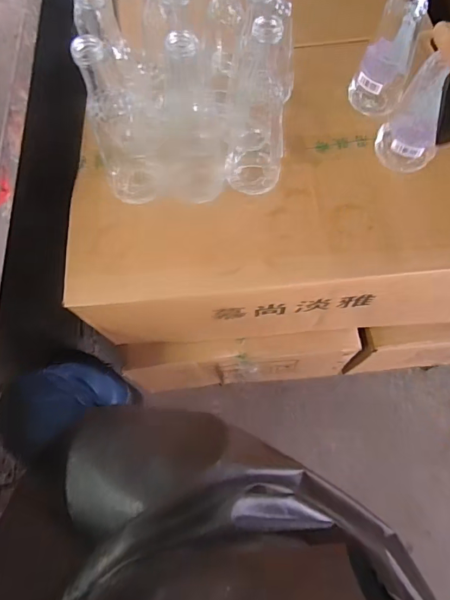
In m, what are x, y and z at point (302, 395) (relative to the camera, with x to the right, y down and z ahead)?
(0.175, 0.202, 1.045)

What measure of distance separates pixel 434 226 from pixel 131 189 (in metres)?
0.36

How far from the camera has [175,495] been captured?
47.9 cm

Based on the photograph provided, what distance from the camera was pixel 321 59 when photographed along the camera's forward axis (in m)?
0.63

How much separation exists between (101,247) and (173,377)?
0.947 feet

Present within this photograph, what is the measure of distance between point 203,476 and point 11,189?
0.40 meters

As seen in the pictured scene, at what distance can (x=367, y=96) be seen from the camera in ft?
1.78

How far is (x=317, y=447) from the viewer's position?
3.418 ft

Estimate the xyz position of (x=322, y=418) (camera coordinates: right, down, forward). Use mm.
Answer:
(217, 251, 1045)

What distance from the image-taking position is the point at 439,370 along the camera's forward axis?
1.06 m

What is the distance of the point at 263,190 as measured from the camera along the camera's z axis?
53.5 centimetres

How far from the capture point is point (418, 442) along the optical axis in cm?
103.9

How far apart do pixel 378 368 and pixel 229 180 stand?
0.61m

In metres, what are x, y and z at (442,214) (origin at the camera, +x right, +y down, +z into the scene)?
(0.246, -0.100, 0.488)

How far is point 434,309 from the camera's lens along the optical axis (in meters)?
0.62

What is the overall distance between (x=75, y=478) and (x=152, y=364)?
21.7 cm

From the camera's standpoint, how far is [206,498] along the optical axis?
47.8 cm

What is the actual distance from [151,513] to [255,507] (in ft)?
0.34
